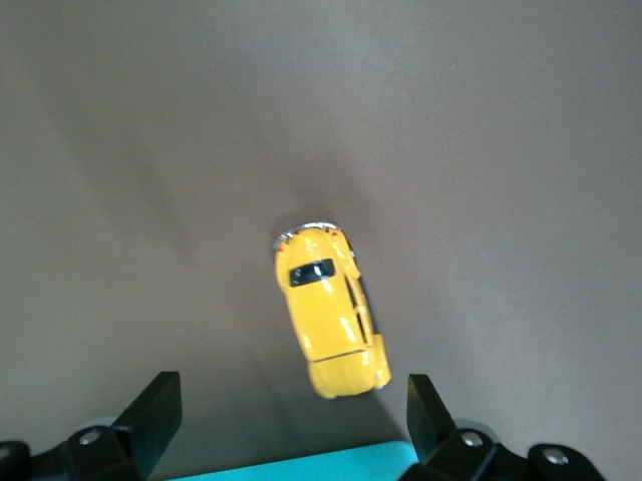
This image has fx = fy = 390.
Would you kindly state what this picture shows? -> The picture shows a yellow toy car on a grey surface in front of a black two-fingered gripper.
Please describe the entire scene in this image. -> A small yellow toy car rests on a plain grey surface, viewed from above. Two black gripper fingers with visible screws extend into the lower part of the frame, and a bright blue strip lies between them. Soft shadows fall across the surface.
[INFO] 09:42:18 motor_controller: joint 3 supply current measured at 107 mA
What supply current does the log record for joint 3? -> The recorded supply current is 107 mA.
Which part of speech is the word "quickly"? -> An adverb
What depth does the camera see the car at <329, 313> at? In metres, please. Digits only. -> 0.210
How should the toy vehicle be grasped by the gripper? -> It should be grasped gently across its two long sides.
